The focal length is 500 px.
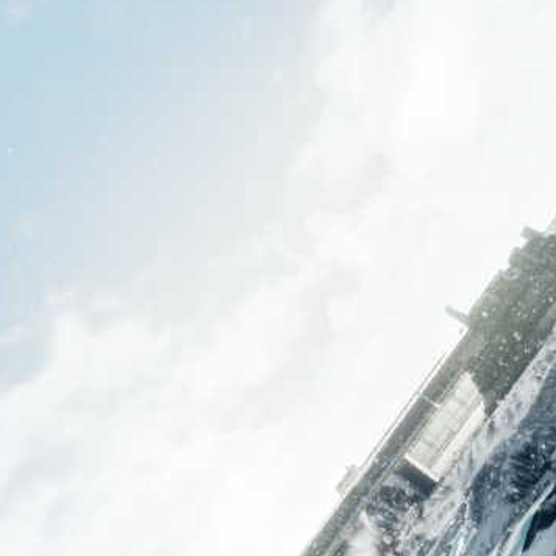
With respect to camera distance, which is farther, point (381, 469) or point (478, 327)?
point (381, 469)

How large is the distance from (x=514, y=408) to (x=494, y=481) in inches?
426

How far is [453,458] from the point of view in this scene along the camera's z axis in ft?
105

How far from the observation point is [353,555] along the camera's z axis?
3242 centimetres

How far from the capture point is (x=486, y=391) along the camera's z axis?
3256 cm

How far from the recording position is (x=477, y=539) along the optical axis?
689 inches

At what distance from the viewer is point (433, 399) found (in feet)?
130

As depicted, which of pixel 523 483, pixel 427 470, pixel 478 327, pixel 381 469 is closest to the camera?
pixel 523 483

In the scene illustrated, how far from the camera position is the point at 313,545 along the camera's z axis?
3577 centimetres

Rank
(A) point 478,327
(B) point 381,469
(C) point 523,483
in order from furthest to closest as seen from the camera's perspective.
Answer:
1. (B) point 381,469
2. (A) point 478,327
3. (C) point 523,483

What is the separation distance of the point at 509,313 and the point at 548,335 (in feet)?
9.71

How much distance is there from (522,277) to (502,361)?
6242 mm

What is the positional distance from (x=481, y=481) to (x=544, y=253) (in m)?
21.3

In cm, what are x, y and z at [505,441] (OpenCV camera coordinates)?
(865, 623, 1825)

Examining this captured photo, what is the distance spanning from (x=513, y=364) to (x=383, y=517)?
17.5m

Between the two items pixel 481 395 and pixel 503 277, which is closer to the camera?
pixel 481 395

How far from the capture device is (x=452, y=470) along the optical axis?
31.7 m

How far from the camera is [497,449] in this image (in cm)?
1846

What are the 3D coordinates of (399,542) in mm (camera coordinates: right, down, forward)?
(7816, 16908, 30270)

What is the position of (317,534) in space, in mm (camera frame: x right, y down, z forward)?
(3171, 19510, 36108)

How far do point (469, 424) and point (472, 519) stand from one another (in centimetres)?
1510

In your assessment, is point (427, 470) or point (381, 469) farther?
point (381, 469)

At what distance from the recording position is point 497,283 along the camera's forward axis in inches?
1416
